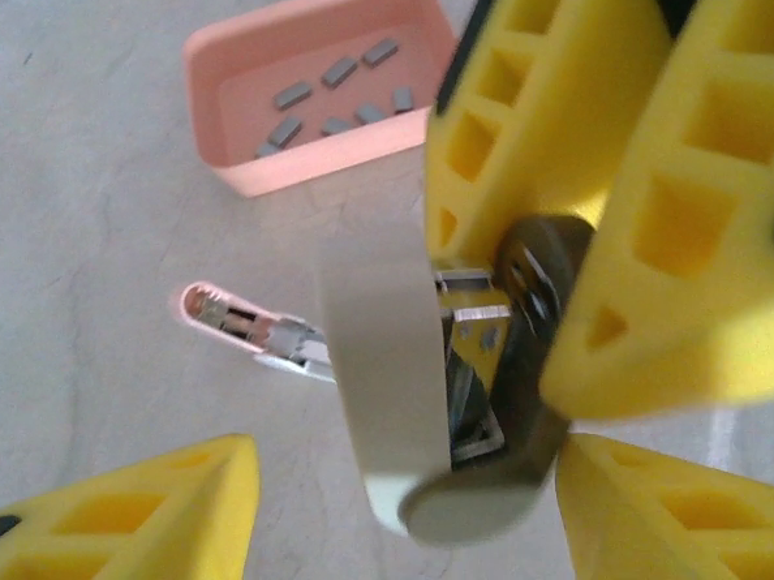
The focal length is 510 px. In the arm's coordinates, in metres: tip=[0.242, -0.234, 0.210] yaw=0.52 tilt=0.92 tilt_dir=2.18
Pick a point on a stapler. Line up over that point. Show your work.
Stapler: at (385, 373)
Where the gripper would land: (407, 462)
Error right in the picture ≈ 0.001 m
Error up in the picture ≈ 0.008 m
Picture right, in the arm's axes = (cos(yaw), sin(yaw)) = (cos(0.52), sin(0.52)) = (0.868, 0.497)
Picture up, in the arm's axes = (-sin(yaw), cos(yaw)) = (-0.497, 0.868)
Move = error right * picture right + error up * picture up = 0.001 * (0.868, 0.497) + 0.008 * (-0.497, 0.868) = (-0.003, 0.007) m
New position = tip + move = (0.242, -0.234) + (-0.003, 0.007) = (0.239, -0.227) m
Length of the move = sqrt((-0.003)^2 + 0.007^2) = 0.008 m
Lined up before moving (within 0.02 m)? 0.008 < 0.02, so yes
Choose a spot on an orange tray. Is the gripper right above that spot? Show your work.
Orange tray: at (319, 170)
Where the gripper would land: (407, 462)
Error right in the picture ≈ -0.076 m
Error up in the picture ≈ 0.201 m
Picture right, in the arm's axes = (cos(yaw), sin(yaw)) = (cos(0.52), sin(0.52)) = (0.868, 0.497)
Picture up, in the arm's axes = (-sin(yaw), cos(yaw)) = (-0.497, 0.868)
Move = error right * picture right + error up * picture up = -0.076 * (0.868, 0.497) + 0.201 * (-0.497, 0.868) = (-0.166, 0.137) m
New position = tip + move = (0.242, -0.234) + (-0.166, 0.137) = (0.076, -0.097) m
Length of the move = sqrt((-0.166)^2 + 0.137^2) = 0.215 m
Lined up (within 0.02 m)? 0.215 >= 0.02, so no
